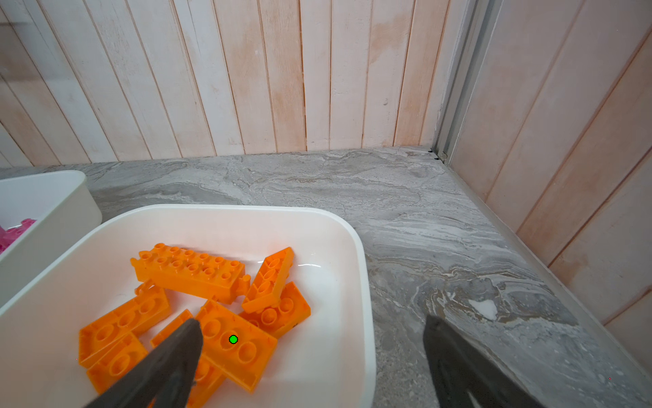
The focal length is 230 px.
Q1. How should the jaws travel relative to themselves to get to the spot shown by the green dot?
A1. 5.5 cm left, 7.5 cm down, 4.6 cm forward

